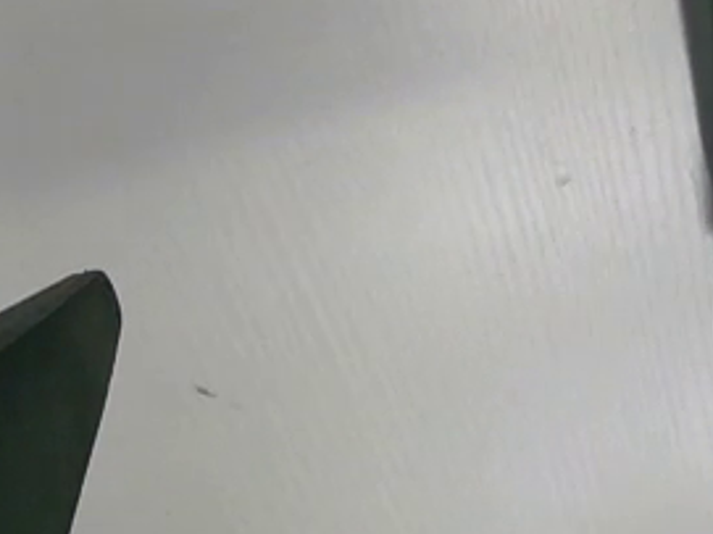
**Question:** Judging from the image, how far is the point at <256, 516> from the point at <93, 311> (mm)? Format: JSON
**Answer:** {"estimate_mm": 232}

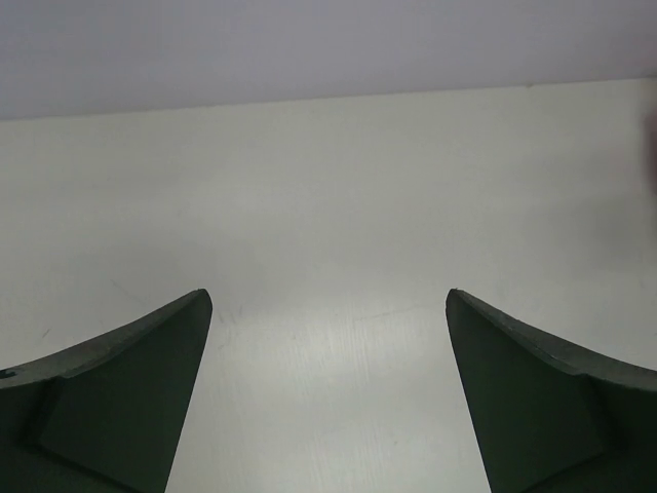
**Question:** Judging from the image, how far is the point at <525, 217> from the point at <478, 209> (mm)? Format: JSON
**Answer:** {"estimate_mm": 64}

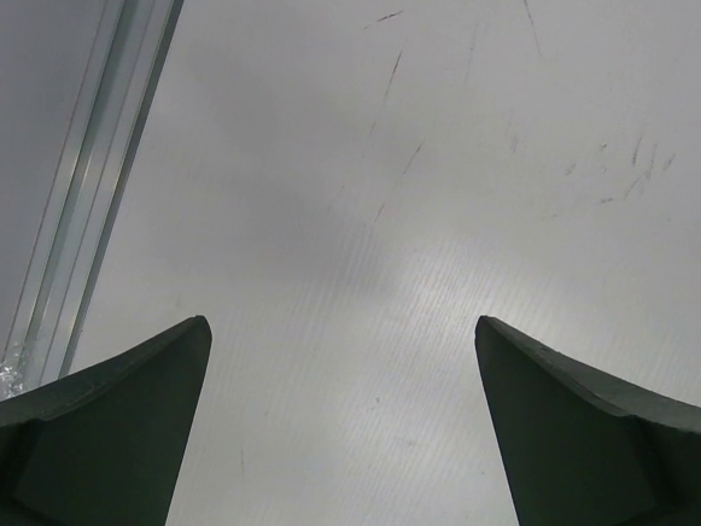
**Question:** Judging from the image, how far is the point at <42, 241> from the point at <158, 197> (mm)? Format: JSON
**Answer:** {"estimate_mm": 88}

